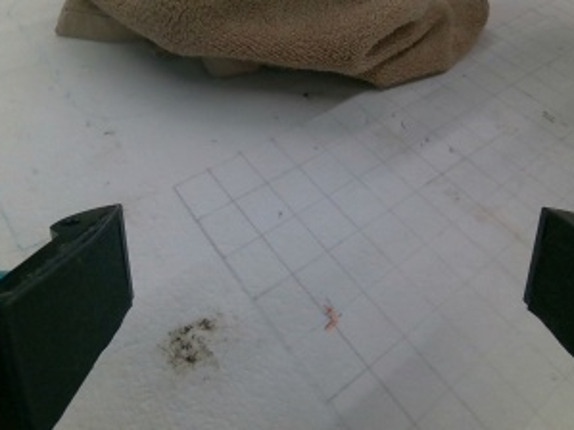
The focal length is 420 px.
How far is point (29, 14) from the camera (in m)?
0.291
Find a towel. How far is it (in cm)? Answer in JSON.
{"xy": [283, 18], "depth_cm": 22.4}
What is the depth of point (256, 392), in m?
0.149
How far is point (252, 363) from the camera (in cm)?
15.5
